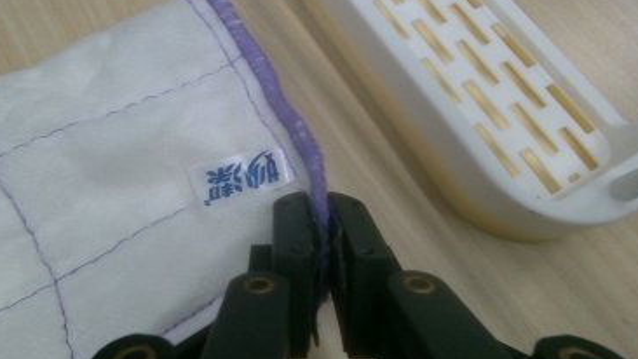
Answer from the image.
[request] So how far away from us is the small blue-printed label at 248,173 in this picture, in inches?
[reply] 4.1
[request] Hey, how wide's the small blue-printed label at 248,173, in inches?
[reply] 0.5
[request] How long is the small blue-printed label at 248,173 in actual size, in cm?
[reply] 2.6
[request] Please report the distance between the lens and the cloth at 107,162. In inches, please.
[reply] 4.4
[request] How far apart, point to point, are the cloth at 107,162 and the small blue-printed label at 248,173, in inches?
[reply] 1.7
